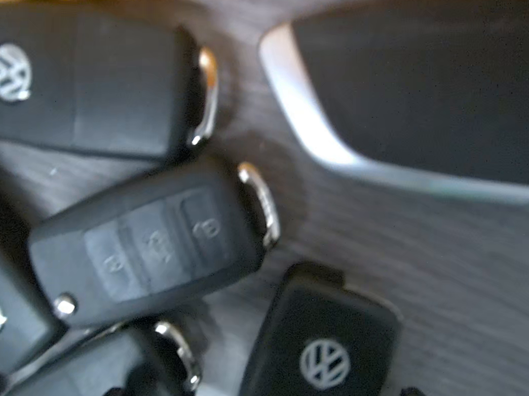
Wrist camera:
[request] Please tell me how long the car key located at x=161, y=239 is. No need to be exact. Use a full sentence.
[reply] Based on the photo, the length of the car key located at x=161, y=239 is estimated at 7 cm.
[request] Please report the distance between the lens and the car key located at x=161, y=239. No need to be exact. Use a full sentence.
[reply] Measured from the camera, the car key located at x=161, y=239 is 9 cm away.
